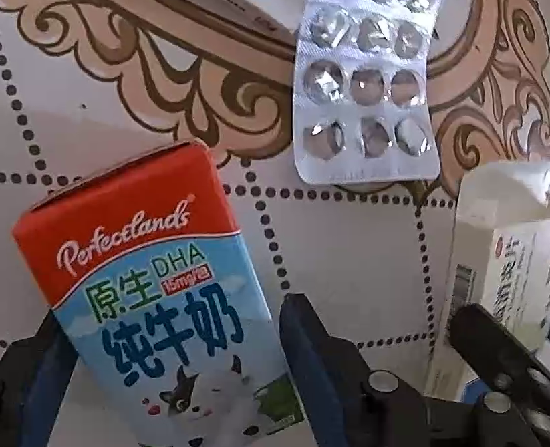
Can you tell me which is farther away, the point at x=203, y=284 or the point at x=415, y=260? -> The point at x=415, y=260 lies farther out.
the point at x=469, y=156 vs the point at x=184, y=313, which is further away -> The point at x=469, y=156, I'd say.
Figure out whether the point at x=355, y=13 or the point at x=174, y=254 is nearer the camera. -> The point at x=174, y=254 is closest.
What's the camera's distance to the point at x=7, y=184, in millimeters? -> The camera is 101 millimeters from the point at x=7, y=184.
